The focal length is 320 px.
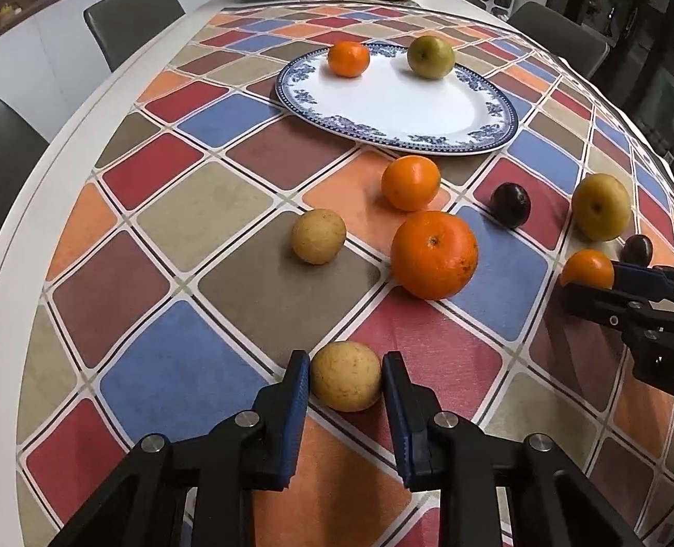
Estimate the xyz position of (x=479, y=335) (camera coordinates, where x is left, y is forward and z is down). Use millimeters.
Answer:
(-69, 142, 30)

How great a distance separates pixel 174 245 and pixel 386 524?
175mm

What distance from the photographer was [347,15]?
42.8 cm

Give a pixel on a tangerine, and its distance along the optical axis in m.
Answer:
(586,268), 0.136 m

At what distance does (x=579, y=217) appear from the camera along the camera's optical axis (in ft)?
0.551

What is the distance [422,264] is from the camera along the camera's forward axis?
12.9 cm

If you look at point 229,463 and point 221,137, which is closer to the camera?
point 229,463

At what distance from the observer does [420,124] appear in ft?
0.735

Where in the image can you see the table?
(3, 321)

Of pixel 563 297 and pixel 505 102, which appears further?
pixel 505 102

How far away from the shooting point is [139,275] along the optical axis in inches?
6.00

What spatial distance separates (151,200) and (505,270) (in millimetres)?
223

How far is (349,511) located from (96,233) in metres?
0.216

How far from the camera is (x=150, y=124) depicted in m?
0.231

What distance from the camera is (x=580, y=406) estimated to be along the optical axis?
0.120 meters

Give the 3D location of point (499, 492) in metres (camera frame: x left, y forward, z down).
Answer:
(-0.071, 0.101, 0.096)

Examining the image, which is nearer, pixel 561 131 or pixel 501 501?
pixel 501 501

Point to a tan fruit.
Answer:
[345, 376]

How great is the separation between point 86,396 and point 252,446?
0.383 ft

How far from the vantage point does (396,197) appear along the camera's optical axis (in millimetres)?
165
